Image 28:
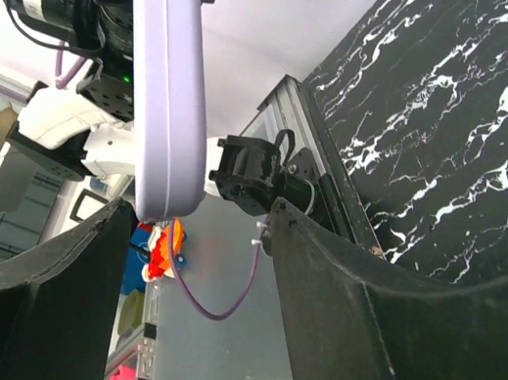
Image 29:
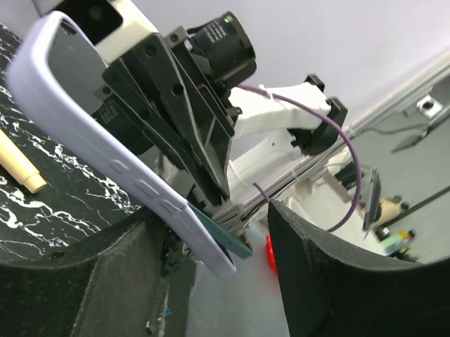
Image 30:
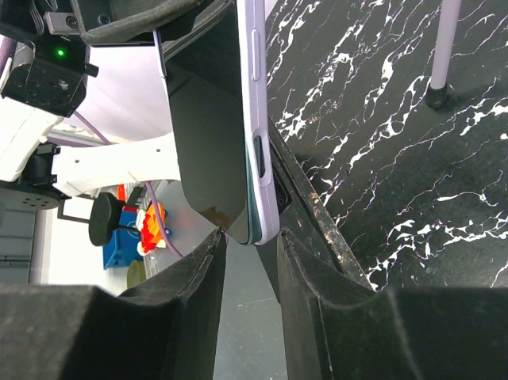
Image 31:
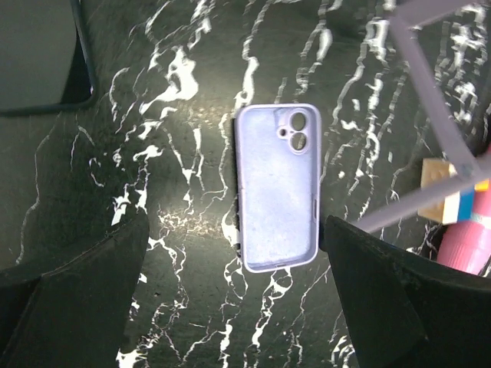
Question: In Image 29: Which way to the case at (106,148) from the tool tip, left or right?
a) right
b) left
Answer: b

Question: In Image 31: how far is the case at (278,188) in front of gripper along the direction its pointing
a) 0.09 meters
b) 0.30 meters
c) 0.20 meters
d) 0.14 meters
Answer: a

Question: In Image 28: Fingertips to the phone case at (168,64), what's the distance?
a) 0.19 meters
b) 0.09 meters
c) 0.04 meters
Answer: b

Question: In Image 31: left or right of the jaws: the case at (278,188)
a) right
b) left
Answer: a

